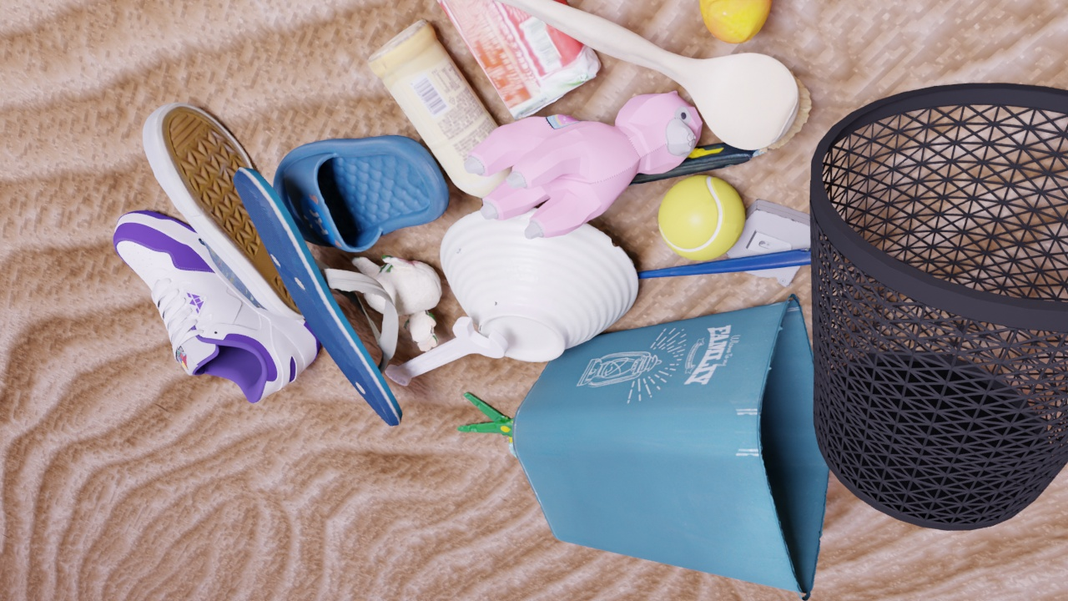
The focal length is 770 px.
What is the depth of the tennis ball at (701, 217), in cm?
58.8
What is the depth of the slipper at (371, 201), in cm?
66.1
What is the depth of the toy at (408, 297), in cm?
73.7
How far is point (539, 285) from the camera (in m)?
0.618
